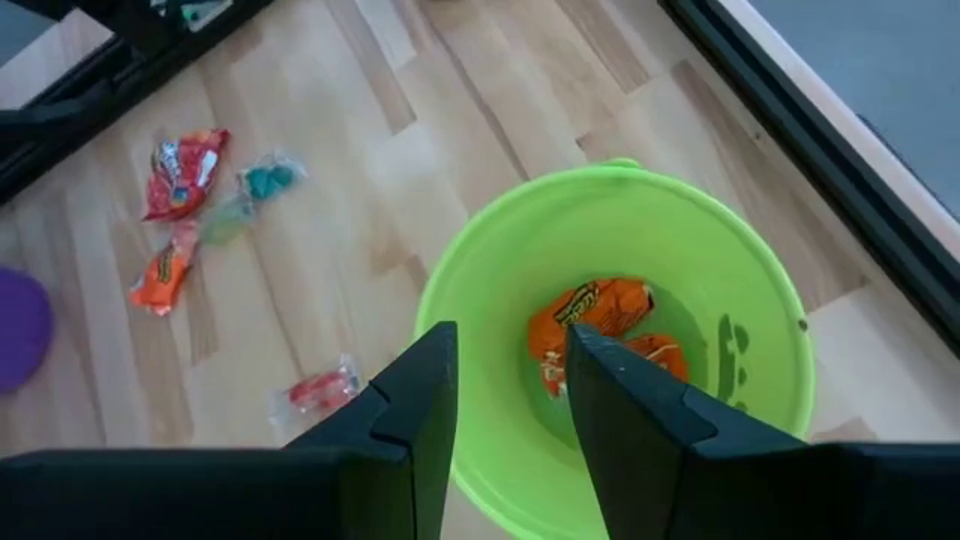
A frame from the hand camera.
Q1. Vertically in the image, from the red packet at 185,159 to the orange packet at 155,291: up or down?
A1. Down.

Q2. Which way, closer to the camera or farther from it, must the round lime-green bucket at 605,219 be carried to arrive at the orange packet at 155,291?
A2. Farther.

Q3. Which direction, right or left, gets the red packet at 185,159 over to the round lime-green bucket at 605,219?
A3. Right.

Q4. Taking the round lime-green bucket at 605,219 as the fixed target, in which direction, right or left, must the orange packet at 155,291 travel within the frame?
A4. Right.

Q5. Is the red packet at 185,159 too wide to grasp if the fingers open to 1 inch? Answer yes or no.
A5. Yes.

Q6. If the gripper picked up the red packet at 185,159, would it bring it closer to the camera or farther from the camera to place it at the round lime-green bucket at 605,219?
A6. Closer.

